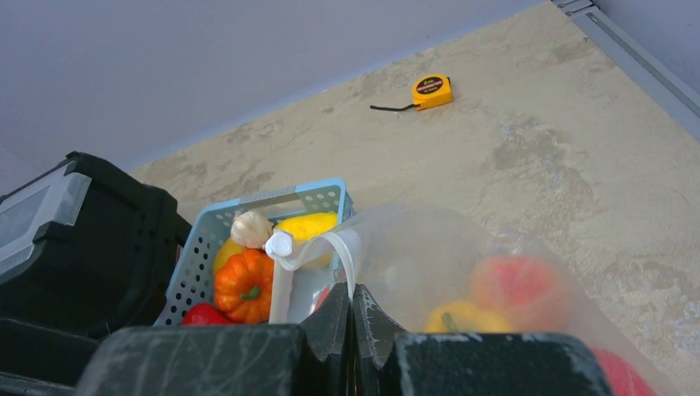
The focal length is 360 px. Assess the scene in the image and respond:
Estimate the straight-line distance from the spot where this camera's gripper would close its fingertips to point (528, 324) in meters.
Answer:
0.217

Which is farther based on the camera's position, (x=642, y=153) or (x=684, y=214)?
(x=642, y=153)

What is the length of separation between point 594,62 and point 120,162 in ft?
3.057

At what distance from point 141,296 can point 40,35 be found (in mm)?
552

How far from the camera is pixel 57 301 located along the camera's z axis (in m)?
0.319

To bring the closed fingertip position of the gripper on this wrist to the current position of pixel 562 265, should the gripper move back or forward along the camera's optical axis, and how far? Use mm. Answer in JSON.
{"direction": "forward", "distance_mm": 185}

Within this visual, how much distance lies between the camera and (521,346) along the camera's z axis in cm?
3.3

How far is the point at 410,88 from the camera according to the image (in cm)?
57.8

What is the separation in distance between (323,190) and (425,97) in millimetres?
231

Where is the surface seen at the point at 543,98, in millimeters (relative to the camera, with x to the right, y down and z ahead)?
(242, -134, 459)

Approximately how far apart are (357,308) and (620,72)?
1.644 feet

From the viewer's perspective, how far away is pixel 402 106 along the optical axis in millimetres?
562

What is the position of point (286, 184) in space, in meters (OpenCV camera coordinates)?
(-0.109, -0.029, 0.559)

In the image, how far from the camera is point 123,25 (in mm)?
596

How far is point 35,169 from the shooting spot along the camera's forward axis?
824 mm

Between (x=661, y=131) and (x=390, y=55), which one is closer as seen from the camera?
(x=661, y=131)

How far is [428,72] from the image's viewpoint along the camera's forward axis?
0.588 meters

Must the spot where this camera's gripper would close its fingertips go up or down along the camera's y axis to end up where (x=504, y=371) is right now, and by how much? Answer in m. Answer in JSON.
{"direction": "up", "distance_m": 0.021}

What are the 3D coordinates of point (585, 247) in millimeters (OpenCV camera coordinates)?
(214, 42, 332)

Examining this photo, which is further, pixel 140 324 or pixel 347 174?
pixel 347 174

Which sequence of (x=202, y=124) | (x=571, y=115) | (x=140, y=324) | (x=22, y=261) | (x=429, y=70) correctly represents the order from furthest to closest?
(x=202, y=124), (x=429, y=70), (x=571, y=115), (x=140, y=324), (x=22, y=261)

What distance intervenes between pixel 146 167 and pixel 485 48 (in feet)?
2.372

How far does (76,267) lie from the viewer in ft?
1.051

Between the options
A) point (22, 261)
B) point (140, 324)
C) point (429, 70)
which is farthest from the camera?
point (429, 70)

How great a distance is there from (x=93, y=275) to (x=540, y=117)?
517mm

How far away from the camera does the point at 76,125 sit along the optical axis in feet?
2.431

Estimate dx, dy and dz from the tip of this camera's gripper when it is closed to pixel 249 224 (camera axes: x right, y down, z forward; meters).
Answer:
(-0.116, -0.011, 0.252)
